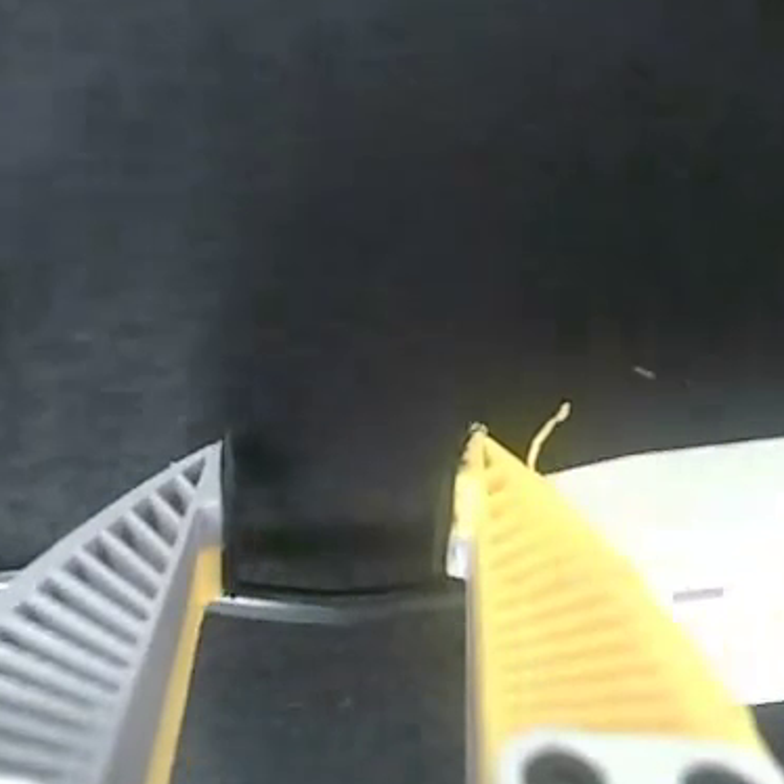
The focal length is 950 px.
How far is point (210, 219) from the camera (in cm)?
11.0
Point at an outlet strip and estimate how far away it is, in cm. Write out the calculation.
Position in the image: (753, 554)
Opposite edges: (743, 443), (773, 701)
Span in the image = √((773 − 743)² + (701 − 443)²) = 260 px
Real span ≈ 3.1 cm
Depth = focal length × real span / span in the image = 950 × 3.1 / 260 = 11.3 cm
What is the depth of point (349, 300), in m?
0.115
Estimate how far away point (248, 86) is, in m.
0.105
